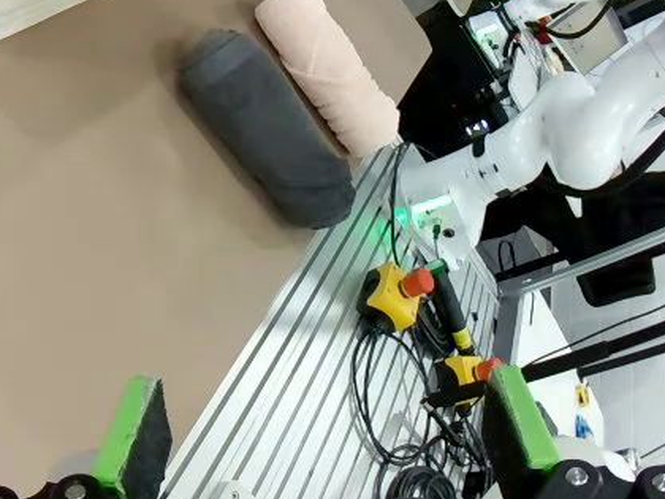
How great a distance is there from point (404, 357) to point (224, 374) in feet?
1.628

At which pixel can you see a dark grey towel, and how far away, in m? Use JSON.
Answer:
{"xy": [262, 124], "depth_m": 0.482}

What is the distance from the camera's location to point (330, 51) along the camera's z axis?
0.611 m

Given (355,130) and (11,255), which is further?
(355,130)

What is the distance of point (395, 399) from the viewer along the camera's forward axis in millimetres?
827

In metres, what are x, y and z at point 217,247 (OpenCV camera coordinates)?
(-0.095, -0.001, 0.469)

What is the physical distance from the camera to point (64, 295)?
347 millimetres

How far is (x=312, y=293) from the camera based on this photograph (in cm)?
77.0

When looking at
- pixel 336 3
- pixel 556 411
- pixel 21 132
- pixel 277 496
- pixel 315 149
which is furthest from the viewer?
pixel 556 411

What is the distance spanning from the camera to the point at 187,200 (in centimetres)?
46.0

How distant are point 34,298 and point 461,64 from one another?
1.849 metres

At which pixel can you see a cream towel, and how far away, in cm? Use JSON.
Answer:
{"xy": [328, 68], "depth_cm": 61.6}

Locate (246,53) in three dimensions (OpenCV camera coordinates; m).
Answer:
(-0.074, -0.170, 0.475)

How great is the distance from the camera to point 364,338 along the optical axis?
0.826m

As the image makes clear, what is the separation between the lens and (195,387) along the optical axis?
40.5 centimetres

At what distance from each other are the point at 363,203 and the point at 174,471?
56.1cm

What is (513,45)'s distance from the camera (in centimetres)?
209.1

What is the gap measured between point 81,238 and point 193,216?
0.359 ft

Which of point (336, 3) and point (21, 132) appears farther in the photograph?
point (336, 3)
